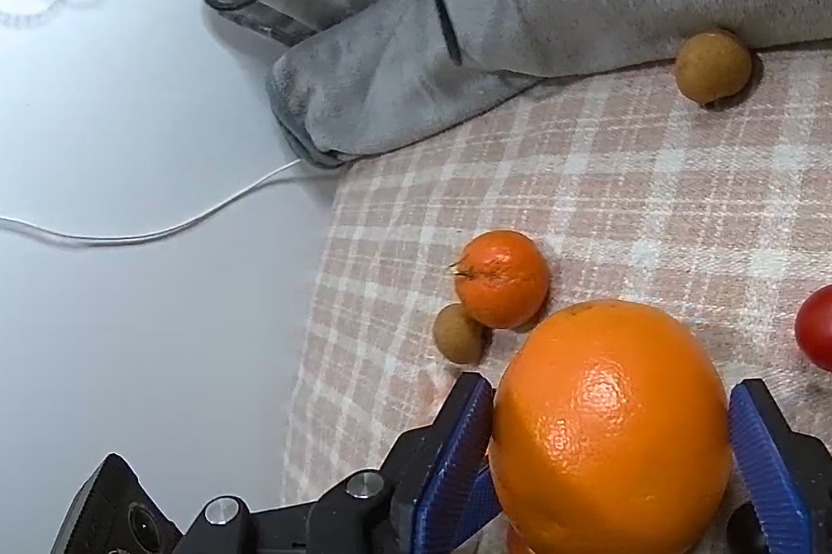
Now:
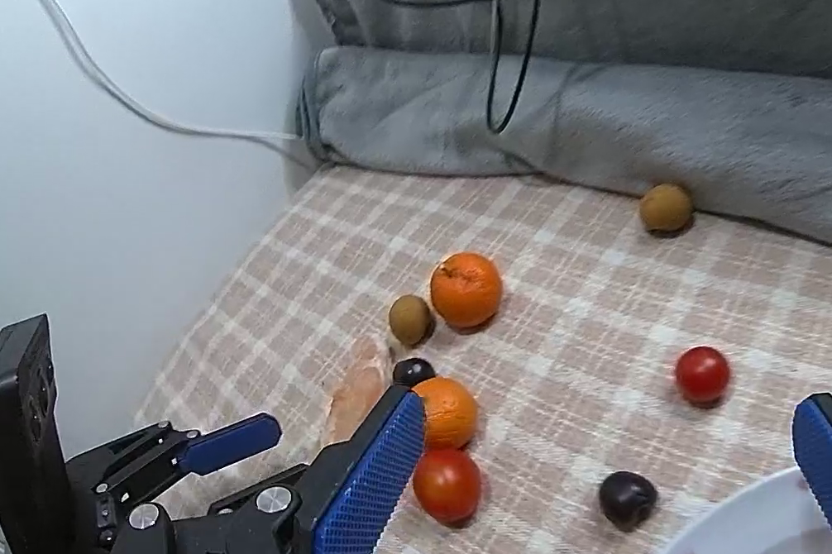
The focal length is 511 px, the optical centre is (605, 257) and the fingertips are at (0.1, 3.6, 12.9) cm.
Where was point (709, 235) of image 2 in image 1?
[789, 82]
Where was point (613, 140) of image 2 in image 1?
[601, 5]
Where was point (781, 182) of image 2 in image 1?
out of view
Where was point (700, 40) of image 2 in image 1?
out of view
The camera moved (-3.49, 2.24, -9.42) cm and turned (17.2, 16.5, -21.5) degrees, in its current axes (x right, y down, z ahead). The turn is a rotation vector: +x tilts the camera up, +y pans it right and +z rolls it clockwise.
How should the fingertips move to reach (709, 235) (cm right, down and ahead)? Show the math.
Same point in image 1: (789, 82)
Lens distortion: too large to triangulate
Estimated depth ~ 29.1 cm
Right of the camera = (x - centre x) * depth / focal length = (709 - 605) * 29.1 / 511 = 5.9 cm
Down from the camera = (y - centre y) * depth / focal length = (235 - 257) * 29.1 / 511 = -1.3 cm
From the fingertips = (right, down, depth) - fingertips = (5.9, -1.3, 29.1) - (0.1, 3.6, 12.9) = (5.8, -4.9, 16.2) cm
Between the fingers? no
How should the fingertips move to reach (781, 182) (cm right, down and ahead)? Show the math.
Same point in image 1: out of view, so can't triangulate
Estimated depth ~ 25.8 cm
Right of the camera ~ 9.3 cm
Down from the camera ~ -4.0 cm
From the fingertips = (right, down, depth) - fingertips = (9.3, -4.0, 25.8) - (0.1, 3.6, 12.9) = (9.2, -7.6, 12.9) cm
Between the fingers? no
